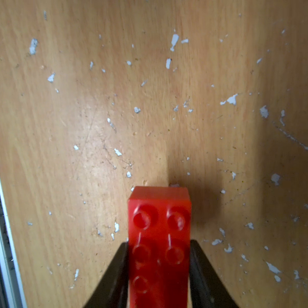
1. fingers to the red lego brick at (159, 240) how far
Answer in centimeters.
About 1.9 centimeters from the red lego brick at (159, 240).
